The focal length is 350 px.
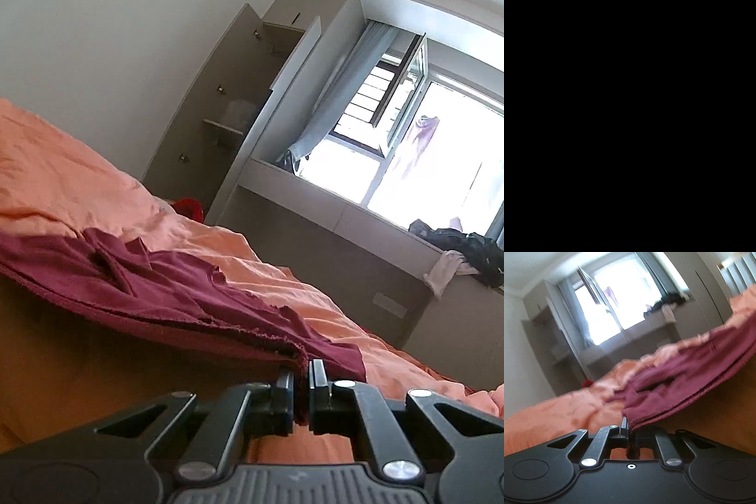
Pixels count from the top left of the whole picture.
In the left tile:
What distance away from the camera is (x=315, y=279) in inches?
101.27

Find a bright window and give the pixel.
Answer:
[451,147]

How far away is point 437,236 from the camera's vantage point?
1837mm

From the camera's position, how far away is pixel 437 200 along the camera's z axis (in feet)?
8.596

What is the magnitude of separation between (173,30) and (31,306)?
2188 millimetres

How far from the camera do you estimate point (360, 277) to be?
244.4 centimetres

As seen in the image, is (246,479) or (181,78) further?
(181,78)

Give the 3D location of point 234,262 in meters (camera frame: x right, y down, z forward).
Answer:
(-0.040, 0.025, 0.799)

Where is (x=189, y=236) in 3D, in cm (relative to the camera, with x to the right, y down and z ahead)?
(-16.6, -4.2, 92.4)

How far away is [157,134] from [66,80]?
0.809 meters

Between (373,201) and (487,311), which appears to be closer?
(487,311)

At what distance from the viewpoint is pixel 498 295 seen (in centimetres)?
158.4

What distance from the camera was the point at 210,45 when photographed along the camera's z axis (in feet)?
7.058

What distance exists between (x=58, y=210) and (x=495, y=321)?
202.7 cm

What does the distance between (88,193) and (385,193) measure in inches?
97.07

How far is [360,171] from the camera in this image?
2680 millimetres

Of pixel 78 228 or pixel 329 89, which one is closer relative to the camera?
pixel 78 228

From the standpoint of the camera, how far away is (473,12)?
1669 mm
